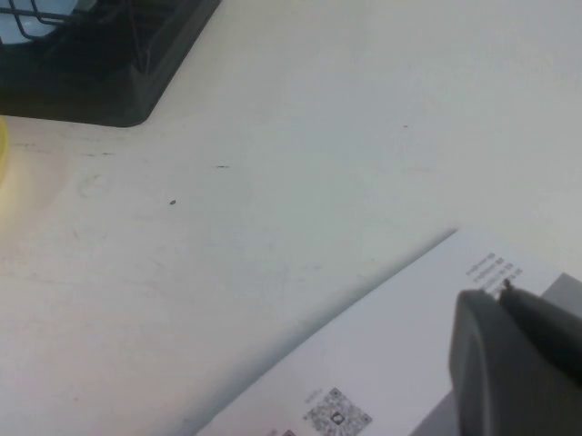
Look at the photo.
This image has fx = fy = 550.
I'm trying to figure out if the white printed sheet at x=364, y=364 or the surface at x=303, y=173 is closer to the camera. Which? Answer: The white printed sheet at x=364, y=364.
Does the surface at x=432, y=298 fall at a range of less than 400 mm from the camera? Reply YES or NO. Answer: YES.
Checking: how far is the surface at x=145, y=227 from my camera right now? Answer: About 323 mm.
